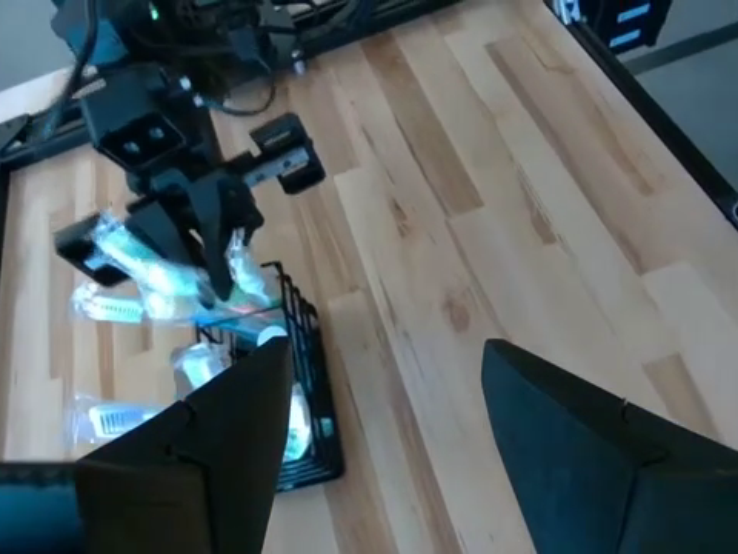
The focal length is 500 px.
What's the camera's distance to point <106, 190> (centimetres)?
The depth is 60.2 centimetres.
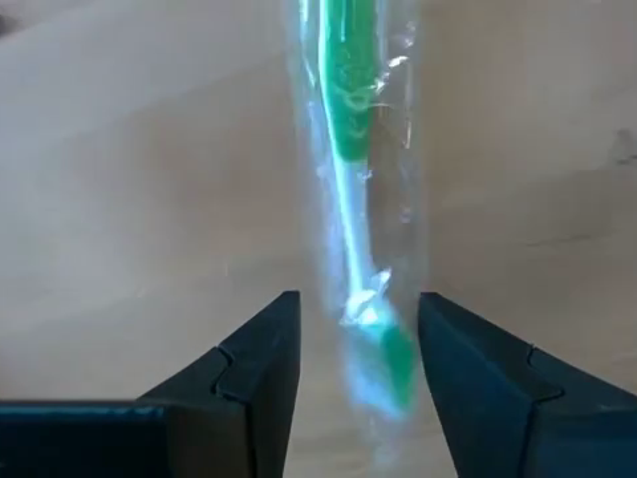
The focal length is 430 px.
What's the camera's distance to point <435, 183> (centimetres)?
The depth is 10.0 centimetres.
